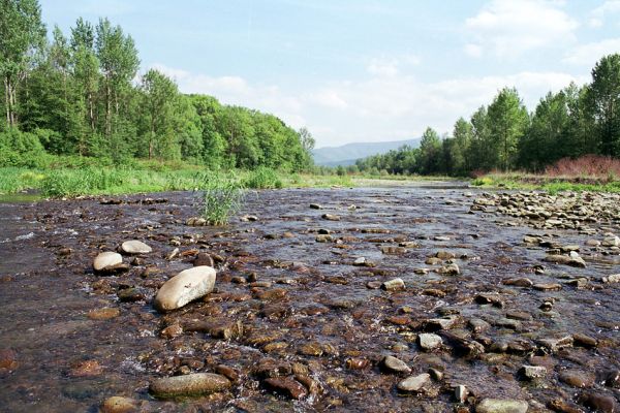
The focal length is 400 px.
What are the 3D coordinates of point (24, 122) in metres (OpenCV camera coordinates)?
(-35.65, -10.51, 50.44)

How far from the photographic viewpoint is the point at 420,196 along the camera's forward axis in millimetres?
25875

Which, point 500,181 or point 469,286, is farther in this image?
point 500,181

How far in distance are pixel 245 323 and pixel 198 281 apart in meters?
1.06

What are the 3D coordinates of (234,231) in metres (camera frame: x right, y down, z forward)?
(-2.03, 0.68, 10.82)

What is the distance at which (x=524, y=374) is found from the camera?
3.36m

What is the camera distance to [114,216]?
13.6 metres

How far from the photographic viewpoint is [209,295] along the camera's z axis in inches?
209

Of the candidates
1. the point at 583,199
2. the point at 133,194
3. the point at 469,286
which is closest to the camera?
the point at 469,286

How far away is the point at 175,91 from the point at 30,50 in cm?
1801

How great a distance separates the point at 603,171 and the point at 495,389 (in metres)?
38.6

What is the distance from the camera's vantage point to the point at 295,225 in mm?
12008

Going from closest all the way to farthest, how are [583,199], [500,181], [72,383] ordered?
1. [72,383]
2. [583,199]
3. [500,181]

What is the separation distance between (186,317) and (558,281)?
5.39 meters

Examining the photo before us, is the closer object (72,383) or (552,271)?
(72,383)

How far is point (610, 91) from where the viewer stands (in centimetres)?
5656

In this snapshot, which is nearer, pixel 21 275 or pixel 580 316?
pixel 580 316

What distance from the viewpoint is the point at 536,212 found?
14.5 meters

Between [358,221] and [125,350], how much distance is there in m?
9.98

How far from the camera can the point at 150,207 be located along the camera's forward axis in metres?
16.8

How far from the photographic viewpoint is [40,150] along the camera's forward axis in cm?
4412

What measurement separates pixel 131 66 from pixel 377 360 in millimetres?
62081

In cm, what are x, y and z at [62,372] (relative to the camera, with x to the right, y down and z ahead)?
(-207, 139, 339)
